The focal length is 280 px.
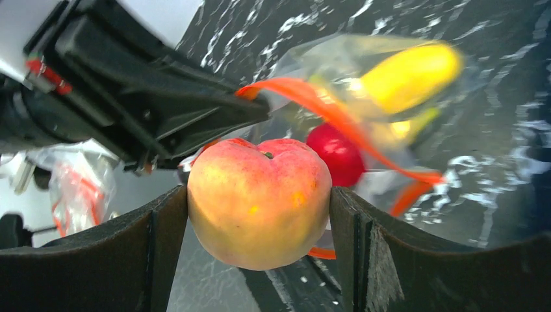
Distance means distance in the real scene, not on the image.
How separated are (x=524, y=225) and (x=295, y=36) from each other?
366 mm

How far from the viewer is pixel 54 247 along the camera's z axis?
6.8 cm

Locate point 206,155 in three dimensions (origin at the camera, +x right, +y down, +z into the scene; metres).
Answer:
(-0.033, -0.002, 0.133)

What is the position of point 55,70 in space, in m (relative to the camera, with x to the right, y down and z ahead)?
(-0.106, -0.042, 0.133)

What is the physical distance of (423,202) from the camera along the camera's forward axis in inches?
12.14

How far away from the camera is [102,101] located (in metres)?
0.16

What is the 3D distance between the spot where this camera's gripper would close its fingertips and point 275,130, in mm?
293

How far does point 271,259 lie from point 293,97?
0.09 meters

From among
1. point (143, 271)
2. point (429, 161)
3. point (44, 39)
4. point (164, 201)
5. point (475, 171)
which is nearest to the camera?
point (143, 271)

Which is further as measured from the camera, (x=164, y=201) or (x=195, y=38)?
(x=195, y=38)

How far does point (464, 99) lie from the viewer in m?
0.29

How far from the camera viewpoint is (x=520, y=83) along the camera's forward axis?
267mm

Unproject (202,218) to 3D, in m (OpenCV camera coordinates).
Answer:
(-0.033, 0.027, 0.127)

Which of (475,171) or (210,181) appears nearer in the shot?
(210,181)

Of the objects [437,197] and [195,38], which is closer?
[437,197]

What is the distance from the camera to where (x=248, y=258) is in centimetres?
12.8

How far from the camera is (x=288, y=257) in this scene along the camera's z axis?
13.3 centimetres

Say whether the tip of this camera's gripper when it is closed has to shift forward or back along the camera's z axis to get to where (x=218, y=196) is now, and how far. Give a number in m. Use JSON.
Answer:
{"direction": "back", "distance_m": 0.027}

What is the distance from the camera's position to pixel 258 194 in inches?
4.73

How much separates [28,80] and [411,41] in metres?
0.36

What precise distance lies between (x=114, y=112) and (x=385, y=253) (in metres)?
0.16

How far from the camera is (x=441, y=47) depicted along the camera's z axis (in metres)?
0.27

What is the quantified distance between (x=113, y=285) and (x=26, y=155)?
52.94 inches

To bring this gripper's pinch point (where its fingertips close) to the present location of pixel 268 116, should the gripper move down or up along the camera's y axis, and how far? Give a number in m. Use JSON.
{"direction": "up", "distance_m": 0.047}

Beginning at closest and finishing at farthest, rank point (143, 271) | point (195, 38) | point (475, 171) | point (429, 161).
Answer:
1. point (143, 271)
2. point (475, 171)
3. point (429, 161)
4. point (195, 38)

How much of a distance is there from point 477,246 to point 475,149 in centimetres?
9.6

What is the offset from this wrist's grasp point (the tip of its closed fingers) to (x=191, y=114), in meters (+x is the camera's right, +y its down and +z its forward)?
(-0.049, -0.047, 0.040)
